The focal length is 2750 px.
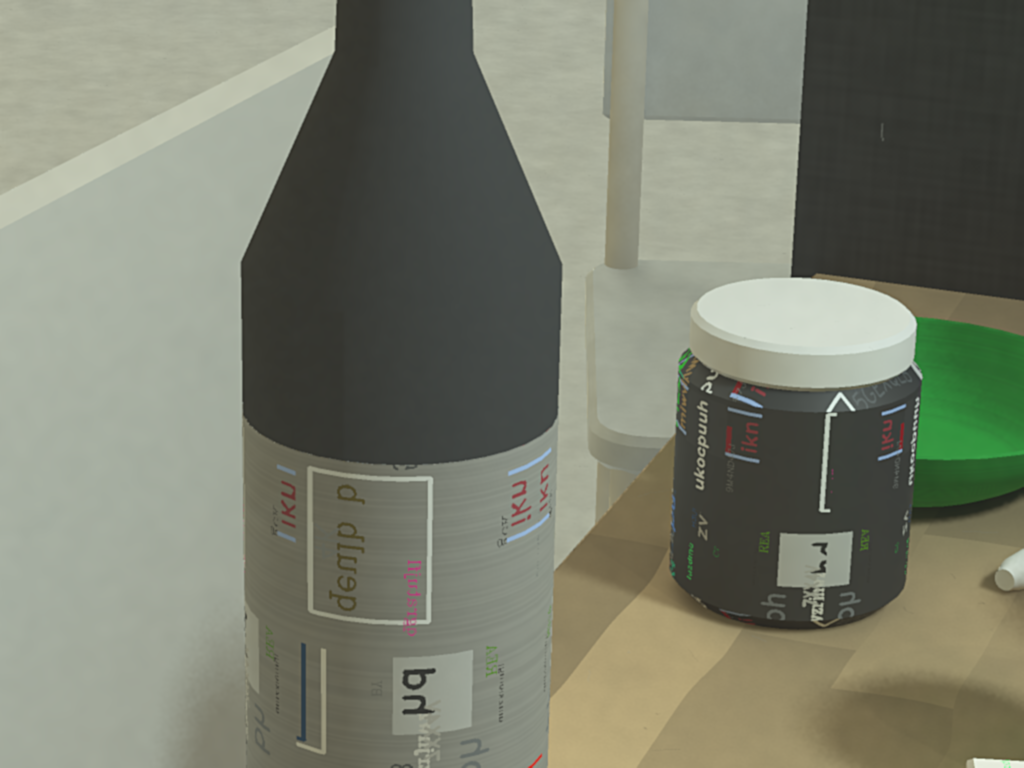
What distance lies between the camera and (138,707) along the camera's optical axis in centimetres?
107.3

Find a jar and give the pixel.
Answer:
[795,452]

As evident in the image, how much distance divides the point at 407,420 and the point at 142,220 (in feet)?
1.364

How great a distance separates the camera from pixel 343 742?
2.143 feet

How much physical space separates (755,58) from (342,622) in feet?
5.399

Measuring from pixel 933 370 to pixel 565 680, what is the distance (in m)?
0.283

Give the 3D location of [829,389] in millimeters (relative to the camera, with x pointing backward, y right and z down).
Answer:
(-868, 100, 2)

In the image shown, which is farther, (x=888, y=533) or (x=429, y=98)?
(x=888, y=533)

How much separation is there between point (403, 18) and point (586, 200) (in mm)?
3484

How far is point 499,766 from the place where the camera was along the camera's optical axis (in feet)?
2.180

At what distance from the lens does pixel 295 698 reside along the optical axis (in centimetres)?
65.6

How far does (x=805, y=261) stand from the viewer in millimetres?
1253

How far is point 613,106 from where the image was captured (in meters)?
2.248

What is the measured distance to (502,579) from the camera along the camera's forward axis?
0.647 m

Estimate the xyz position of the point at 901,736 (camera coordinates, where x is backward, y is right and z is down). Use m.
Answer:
(-0.831, 0.118, 0.106)

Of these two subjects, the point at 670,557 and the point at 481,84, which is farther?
the point at 670,557

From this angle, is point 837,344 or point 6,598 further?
point 6,598

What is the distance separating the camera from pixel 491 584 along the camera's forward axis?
645mm
